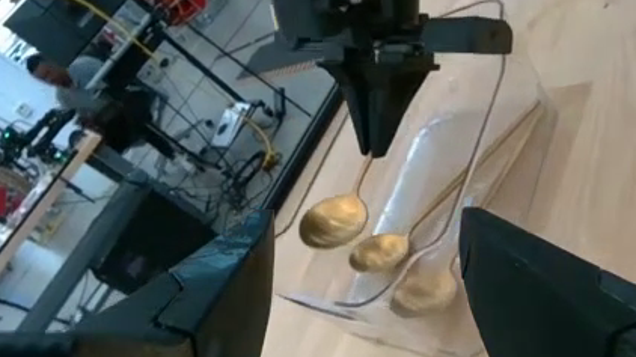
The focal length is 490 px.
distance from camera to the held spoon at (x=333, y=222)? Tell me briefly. I'd say 1.1 feet.
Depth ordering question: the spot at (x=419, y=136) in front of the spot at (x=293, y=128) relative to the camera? yes
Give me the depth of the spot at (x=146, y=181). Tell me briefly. That's 8.3 feet.
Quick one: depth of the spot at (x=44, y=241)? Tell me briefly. Approximately 9.2 feet.
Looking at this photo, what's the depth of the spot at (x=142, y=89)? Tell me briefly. 10.7 feet, roughly.
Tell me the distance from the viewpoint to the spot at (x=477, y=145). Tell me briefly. Its depth is about 1.4 feet.
